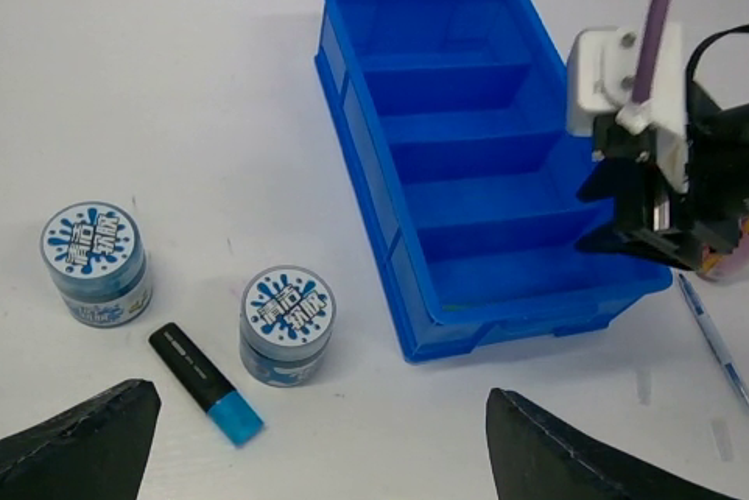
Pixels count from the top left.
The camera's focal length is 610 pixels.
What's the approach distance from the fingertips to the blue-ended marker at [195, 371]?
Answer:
6.7 inches
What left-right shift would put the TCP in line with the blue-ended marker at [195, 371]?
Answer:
left: 3.9 inches
